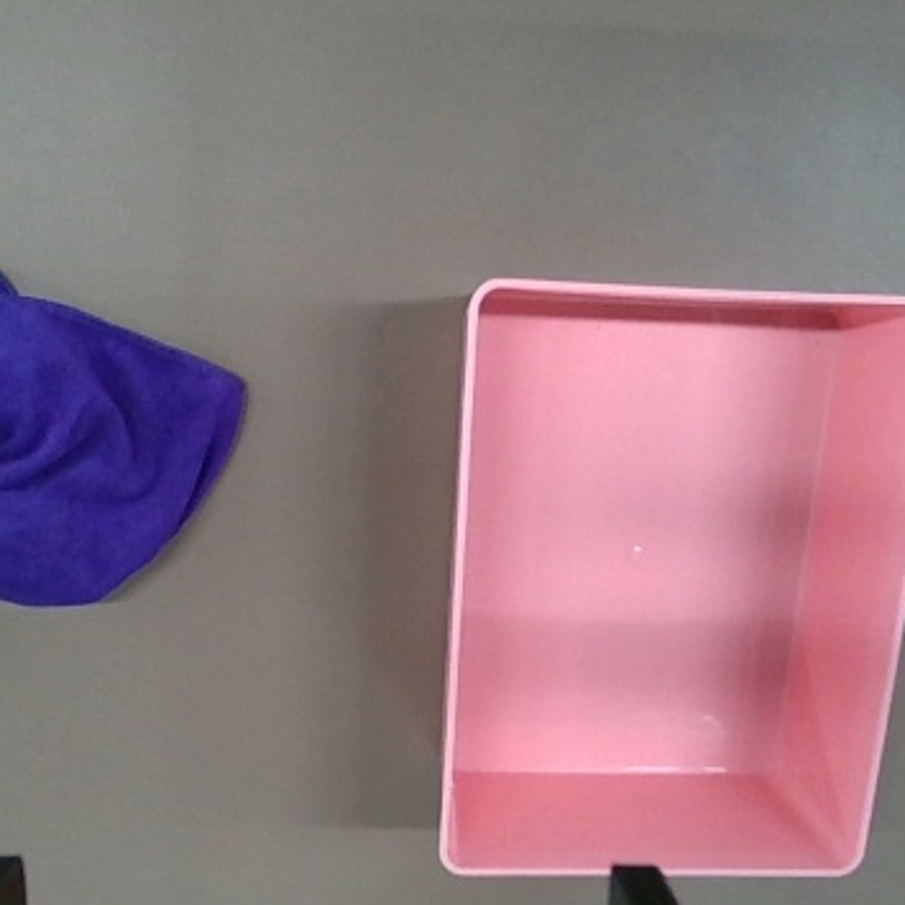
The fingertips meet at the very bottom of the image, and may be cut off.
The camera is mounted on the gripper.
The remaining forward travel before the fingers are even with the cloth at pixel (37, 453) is 388 millimeters.
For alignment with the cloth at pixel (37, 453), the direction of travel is left.
